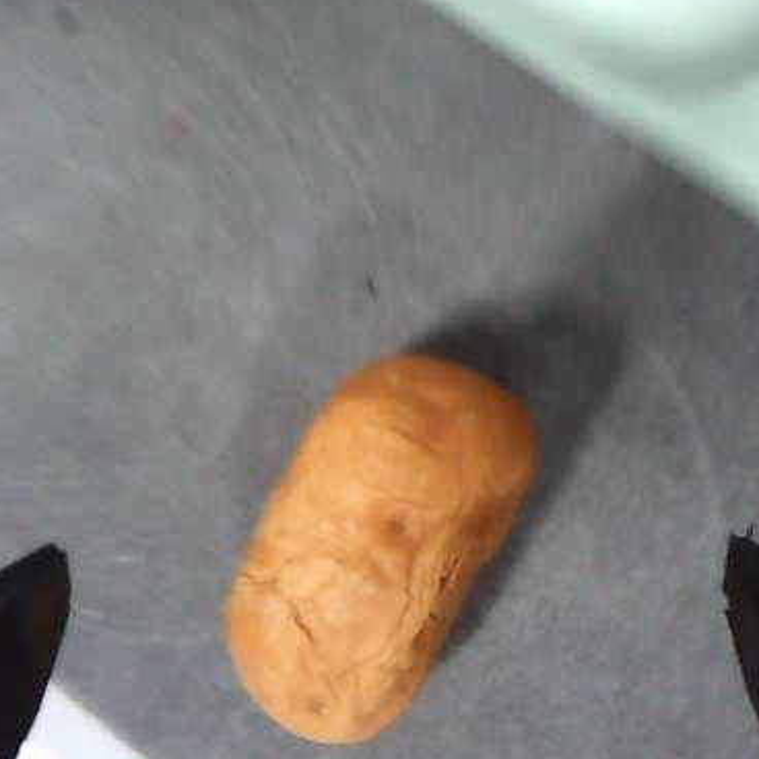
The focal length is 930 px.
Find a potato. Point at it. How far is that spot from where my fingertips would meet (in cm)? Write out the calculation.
Where the fingertips would meet: pixel (403, 573), depth ~ 12.3 cm
Potato: pixel (380, 570), depth ~ 18.7 cm
Forward = object depth - fingertip depth = 18.7 - 12.3 = 6.4 cm
Right of the fingertips ~ -0.4 cm
Down from the fingertips ~ 1.5 cm
Distance = sqrt(forward**2 + right**2 + down**2) = sqrt(6.4**2 + (-0.4)**2 + 1.5**2) = 6.6 cm
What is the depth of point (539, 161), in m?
0.224
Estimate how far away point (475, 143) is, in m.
0.227
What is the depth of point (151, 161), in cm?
24.2
